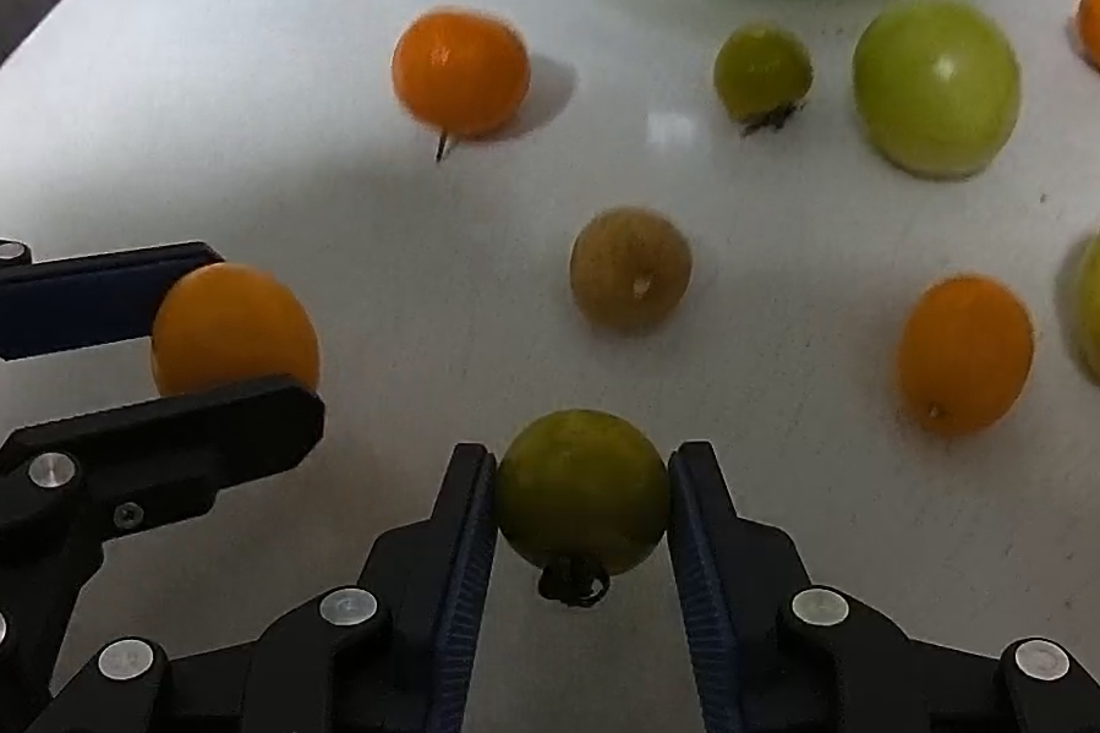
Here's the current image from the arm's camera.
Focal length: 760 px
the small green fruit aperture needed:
0.027 m.
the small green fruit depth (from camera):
0.109 m.
